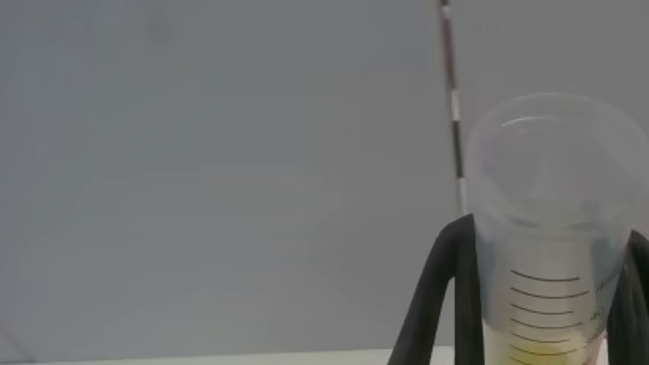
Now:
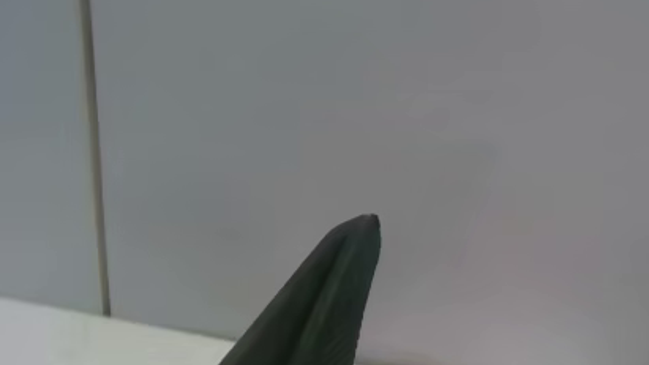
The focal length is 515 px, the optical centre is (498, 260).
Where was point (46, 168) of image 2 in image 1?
hidden
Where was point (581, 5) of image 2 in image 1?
out of view
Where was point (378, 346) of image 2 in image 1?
out of view
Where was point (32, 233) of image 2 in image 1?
hidden
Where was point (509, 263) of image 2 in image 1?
out of view
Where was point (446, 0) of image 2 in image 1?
out of view
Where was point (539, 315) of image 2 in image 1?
out of view
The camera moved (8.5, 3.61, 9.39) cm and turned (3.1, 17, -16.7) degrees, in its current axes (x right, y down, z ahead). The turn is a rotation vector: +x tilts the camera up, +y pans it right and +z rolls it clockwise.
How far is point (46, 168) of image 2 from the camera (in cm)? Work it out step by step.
Match in image 1: hidden, so can't triangulate
Estimated depth ≈ 26.9 cm
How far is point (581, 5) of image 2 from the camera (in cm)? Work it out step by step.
Match in image 1: out of view, so can't triangulate
Estimated depth ≈ 24.9 cm
